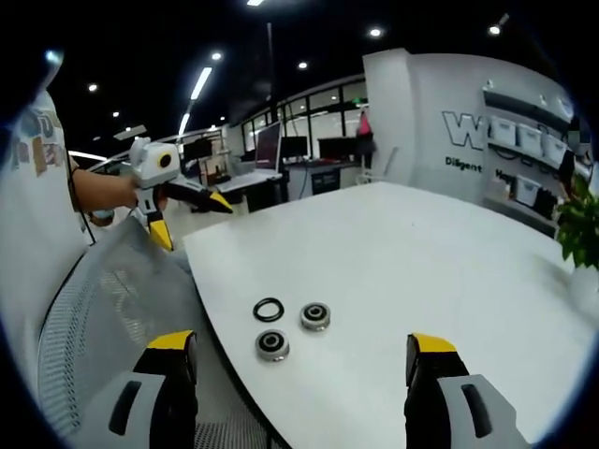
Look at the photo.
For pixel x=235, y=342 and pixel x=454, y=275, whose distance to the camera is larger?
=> Pixel x=454, y=275, I'd say.
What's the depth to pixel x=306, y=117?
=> It's about 350.0 centimetres away.
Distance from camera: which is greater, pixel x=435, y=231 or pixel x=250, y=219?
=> It would be pixel x=250, y=219.
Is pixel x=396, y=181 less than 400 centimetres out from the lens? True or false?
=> True
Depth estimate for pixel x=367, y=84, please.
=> Maybe 188.3 centimetres.
